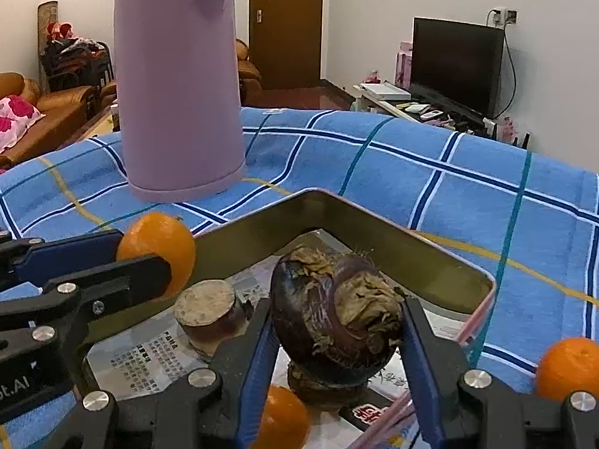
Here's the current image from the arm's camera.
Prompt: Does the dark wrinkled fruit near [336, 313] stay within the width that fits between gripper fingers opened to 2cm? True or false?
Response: False.

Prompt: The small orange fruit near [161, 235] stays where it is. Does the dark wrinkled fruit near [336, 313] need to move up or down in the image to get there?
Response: Up.

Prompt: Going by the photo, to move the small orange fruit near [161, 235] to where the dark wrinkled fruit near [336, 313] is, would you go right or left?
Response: Right.

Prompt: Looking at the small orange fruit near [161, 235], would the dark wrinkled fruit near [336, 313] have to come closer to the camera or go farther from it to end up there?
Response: Farther.

